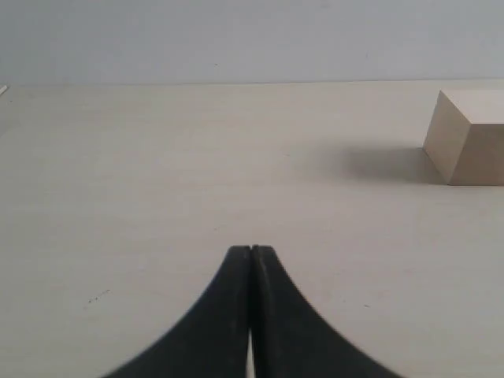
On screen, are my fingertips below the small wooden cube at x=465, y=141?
yes

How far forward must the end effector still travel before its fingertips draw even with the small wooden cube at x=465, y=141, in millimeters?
284 millimeters

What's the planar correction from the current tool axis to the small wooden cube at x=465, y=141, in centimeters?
right: 21.7 centimeters, down: 3.9 centimeters

